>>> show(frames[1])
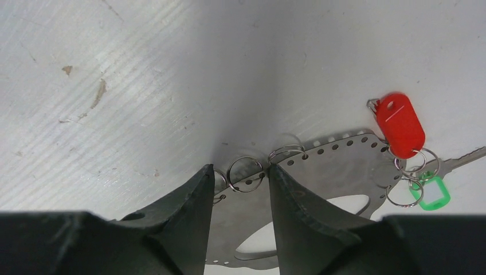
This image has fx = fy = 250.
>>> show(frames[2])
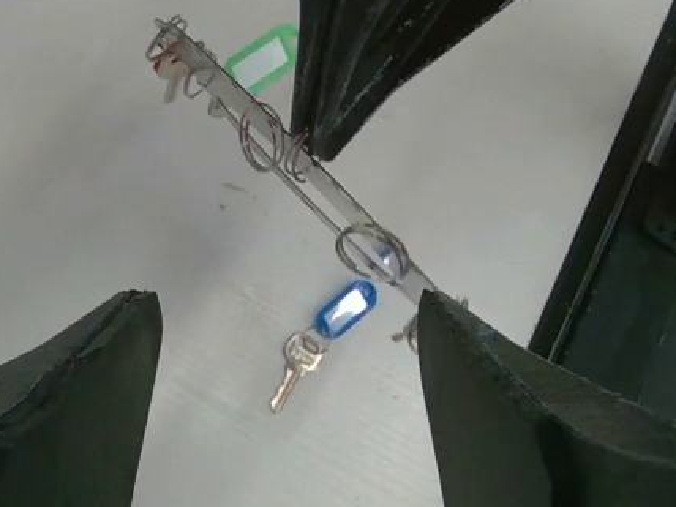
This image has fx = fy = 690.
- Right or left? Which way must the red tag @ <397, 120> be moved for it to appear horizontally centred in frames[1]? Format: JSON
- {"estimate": "left"}
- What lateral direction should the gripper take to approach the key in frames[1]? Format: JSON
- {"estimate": "right"}
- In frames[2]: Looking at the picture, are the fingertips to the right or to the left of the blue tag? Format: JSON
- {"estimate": "left"}
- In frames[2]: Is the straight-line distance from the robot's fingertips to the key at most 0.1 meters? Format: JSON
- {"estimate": false}
